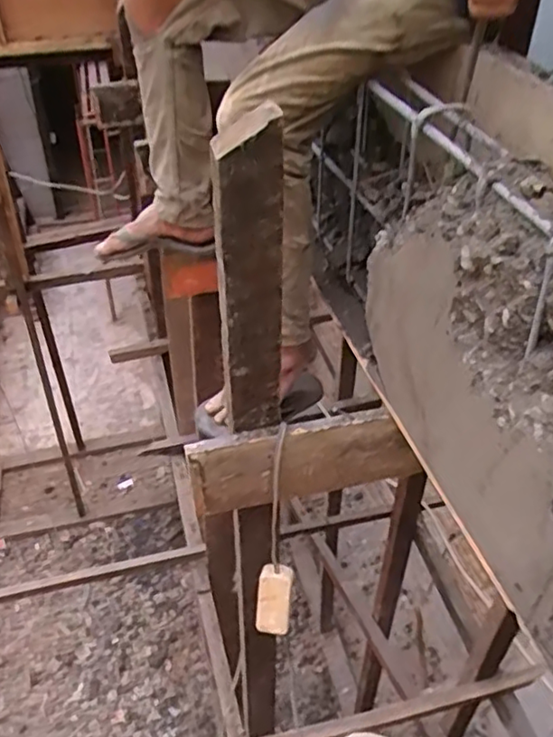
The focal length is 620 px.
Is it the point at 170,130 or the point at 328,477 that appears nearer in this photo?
the point at 328,477

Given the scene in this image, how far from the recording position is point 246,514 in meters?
1.045

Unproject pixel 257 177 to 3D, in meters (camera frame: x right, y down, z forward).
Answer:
(-0.020, -0.196, 0.636)

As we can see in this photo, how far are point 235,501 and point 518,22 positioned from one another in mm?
954

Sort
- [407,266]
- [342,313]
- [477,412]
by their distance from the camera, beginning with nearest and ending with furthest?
[477,412]
[407,266]
[342,313]

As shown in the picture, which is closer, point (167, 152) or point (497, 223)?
point (497, 223)

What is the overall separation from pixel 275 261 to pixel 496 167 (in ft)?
0.812

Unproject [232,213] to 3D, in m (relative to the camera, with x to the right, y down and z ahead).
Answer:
(-0.046, -0.162, 0.650)

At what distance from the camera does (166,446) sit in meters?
2.363

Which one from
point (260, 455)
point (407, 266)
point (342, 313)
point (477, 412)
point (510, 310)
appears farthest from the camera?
point (342, 313)

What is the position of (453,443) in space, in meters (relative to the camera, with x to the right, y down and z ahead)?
(0.207, 0.088, 0.740)

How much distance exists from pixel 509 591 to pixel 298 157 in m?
0.619

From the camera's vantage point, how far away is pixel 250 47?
1.013m

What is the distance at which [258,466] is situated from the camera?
89.8cm

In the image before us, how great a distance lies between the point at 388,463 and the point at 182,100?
671 mm

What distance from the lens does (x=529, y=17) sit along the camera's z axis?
1094 mm

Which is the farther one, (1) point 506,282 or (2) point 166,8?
(2) point 166,8

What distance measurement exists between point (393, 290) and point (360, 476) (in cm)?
30.5

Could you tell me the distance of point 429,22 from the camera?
79.2cm

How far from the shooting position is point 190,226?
1.170 metres

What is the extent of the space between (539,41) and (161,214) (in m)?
1.120

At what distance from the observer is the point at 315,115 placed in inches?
33.07

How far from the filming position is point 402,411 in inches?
34.18
